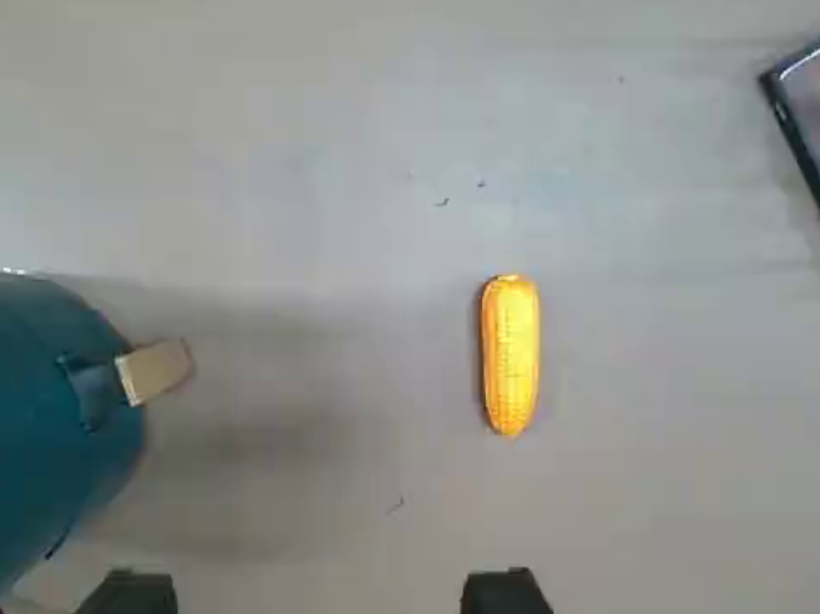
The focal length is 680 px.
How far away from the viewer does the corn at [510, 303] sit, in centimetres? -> I'd estimate 53.6 cm.
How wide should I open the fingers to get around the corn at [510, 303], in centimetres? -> Looks like 4.5 cm.
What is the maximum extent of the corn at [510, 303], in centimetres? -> Probably 13.5 cm.
